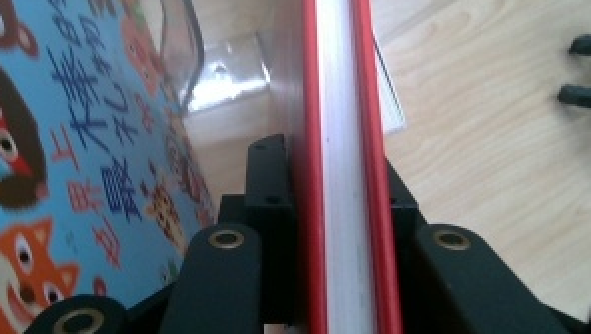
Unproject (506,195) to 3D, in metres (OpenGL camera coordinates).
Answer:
(0.197, -0.026, -0.420)

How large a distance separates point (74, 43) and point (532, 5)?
1.499 feet

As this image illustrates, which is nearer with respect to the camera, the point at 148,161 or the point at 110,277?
the point at 110,277

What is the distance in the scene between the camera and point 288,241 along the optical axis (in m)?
0.08

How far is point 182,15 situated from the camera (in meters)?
0.33

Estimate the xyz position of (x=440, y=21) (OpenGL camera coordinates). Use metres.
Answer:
(0.136, 0.138, -0.417)

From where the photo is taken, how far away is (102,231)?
142mm

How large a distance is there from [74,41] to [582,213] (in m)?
0.48

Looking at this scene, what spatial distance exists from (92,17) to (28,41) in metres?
0.07

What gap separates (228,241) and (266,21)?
306 mm

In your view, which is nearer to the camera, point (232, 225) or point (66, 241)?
point (232, 225)

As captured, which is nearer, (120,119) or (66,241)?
(66,241)

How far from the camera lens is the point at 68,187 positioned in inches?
5.12

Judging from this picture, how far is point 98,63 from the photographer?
0.19m

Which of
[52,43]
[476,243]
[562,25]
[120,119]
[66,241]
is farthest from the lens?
[562,25]

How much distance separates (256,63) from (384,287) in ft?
0.97

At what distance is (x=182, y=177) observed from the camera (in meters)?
0.26

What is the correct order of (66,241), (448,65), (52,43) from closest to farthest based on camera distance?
(66,241)
(52,43)
(448,65)

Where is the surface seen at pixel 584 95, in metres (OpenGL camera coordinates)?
(0.277, 0.069, -0.432)

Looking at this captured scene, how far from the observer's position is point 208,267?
0.07m

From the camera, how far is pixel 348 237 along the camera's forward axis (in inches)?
2.90

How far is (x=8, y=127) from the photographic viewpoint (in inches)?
4.35

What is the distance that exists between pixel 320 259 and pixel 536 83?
0.46 m
